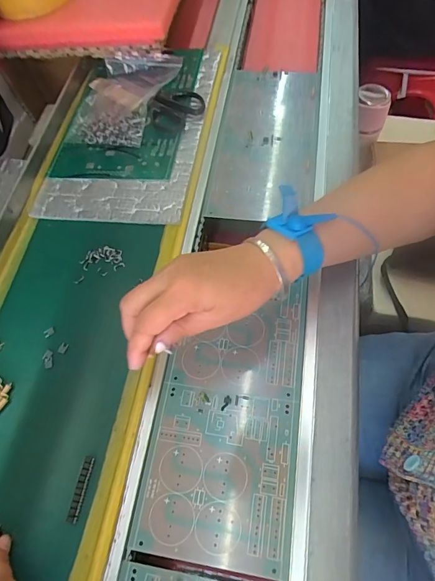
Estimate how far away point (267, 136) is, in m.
0.485
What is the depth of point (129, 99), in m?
0.491
